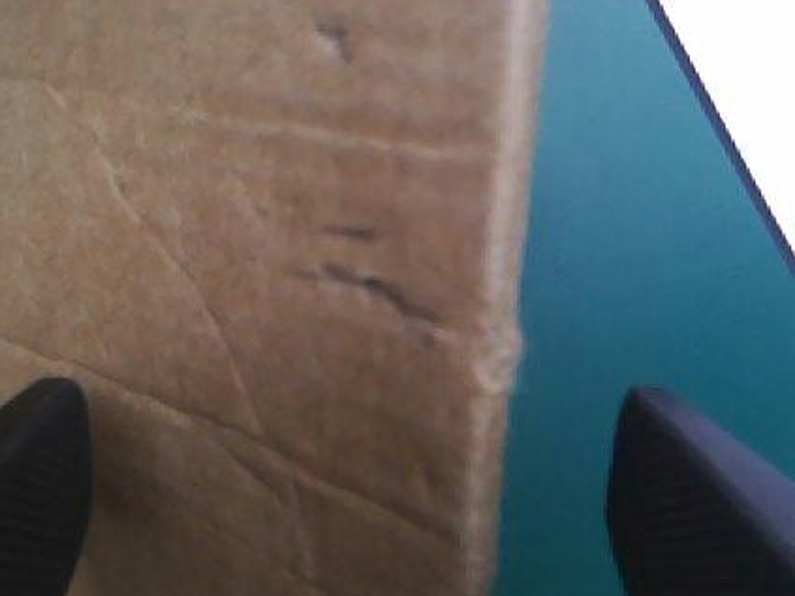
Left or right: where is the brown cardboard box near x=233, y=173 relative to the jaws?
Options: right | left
left
